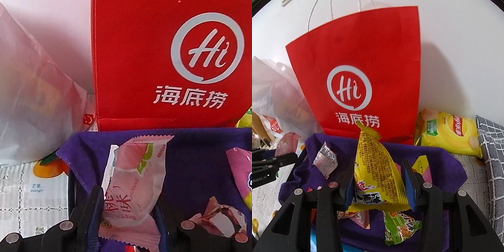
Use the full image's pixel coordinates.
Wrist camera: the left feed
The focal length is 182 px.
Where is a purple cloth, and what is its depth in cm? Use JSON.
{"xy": [194, 152], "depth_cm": 25.7}
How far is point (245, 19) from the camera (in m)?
0.111
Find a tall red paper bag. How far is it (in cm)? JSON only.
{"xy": [174, 36], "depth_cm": 13.5}
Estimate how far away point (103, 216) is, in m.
0.096
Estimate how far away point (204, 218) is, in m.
0.167
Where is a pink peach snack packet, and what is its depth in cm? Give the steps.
Position in the image: (138, 185)
Endpoints: (108, 186), (160, 193)
Apparent span = sqrt((160 - 108)**2 + (193 - 186)**2) = 52 px
Real span ~ 2.8 cm
Distance from the camera = focal length * real span / apparent span = 182 * 2.8 / 52 = 9.8 cm
